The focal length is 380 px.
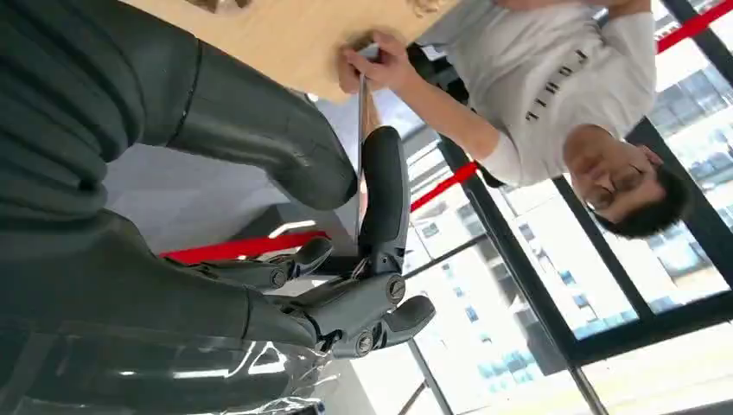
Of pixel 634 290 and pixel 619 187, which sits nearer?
pixel 619 187

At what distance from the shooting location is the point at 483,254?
3.620 meters

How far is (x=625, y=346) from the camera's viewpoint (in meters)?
2.899

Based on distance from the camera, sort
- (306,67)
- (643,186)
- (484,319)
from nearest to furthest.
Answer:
(306,67)
(643,186)
(484,319)

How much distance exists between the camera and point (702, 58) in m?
2.566

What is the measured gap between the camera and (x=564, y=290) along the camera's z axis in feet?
10.402

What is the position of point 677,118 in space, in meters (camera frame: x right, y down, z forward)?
(2.216, -0.659, 2.644)

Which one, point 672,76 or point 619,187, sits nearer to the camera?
point 619,187

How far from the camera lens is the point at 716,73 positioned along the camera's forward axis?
2.536 metres

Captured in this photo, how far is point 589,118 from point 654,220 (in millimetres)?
272

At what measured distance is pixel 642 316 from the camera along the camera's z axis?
2851 mm

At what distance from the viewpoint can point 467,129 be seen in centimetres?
80.7

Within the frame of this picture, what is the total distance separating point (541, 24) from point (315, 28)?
638 millimetres

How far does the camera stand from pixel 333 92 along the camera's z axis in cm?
68.2

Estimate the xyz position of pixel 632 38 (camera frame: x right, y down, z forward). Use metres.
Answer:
(0.616, -0.399, 0.860)

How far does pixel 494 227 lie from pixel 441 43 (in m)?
2.593

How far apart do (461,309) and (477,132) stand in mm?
3244
